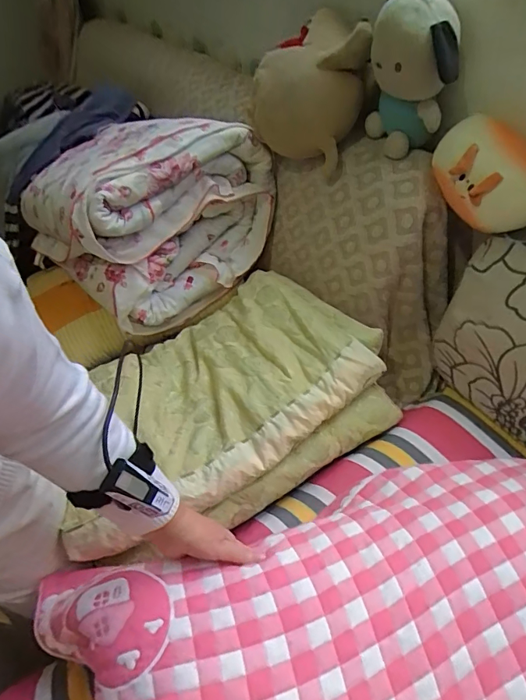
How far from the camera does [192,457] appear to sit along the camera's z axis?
657mm

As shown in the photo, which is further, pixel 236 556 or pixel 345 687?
pixel 236 556

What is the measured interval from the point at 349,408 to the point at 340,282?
0.26 meters

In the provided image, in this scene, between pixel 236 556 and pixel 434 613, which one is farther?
pixel 236 556

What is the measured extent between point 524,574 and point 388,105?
737 millimetres

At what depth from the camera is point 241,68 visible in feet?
3.93

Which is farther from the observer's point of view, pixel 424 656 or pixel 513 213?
pixel 513 213

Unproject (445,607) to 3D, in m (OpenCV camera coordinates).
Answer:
(0.191, 0.270, 0.461)

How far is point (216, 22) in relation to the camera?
1.24 m

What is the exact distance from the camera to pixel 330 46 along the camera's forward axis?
755mm

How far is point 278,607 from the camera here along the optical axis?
459 mm

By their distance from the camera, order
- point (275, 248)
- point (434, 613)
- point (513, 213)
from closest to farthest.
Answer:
point (434, 613) < point (513, 213) < point (275, 248)

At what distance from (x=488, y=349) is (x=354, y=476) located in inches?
11.55

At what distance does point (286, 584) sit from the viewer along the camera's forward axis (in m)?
0.48

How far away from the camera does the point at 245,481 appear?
65.7cm

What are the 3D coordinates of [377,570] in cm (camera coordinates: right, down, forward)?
(12.7, 24.5, 48.9)

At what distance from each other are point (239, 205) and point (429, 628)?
80.7 cm

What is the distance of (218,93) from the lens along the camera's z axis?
106.0 centimetres

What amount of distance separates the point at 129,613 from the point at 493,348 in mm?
621

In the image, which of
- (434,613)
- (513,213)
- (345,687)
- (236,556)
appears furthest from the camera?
(513,213)

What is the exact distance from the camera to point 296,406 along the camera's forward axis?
68.9 centimetres

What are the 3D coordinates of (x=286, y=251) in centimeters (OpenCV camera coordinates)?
(5.1, -21.8, 97.2)

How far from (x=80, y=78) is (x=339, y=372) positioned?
1.61m
